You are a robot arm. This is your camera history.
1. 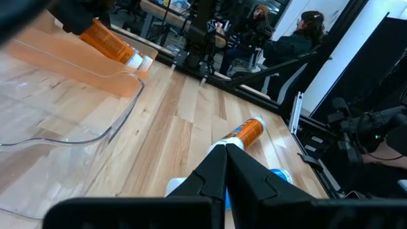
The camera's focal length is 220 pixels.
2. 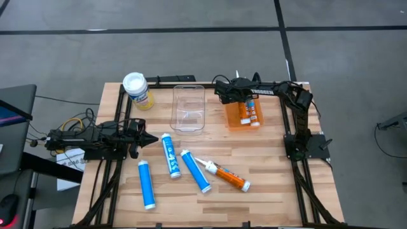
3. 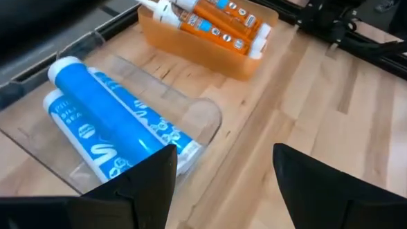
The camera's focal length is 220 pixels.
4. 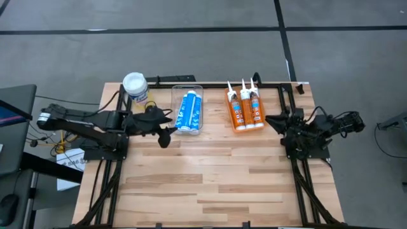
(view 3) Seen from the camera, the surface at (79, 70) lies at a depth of 30 centimeters.
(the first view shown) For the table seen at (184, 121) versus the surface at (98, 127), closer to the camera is the surface at (98, 127).
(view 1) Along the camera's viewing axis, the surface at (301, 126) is 86 centimeters out.
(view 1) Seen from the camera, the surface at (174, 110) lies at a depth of 51 centimeters.
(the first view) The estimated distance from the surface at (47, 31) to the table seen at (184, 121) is 30 centimeters.
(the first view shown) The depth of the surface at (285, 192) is 6 centimeters.
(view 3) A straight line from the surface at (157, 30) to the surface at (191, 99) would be 16 centimeters long.
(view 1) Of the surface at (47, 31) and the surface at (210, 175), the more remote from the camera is the surface at (47, 31).
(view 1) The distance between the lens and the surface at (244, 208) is 7 centimeters.
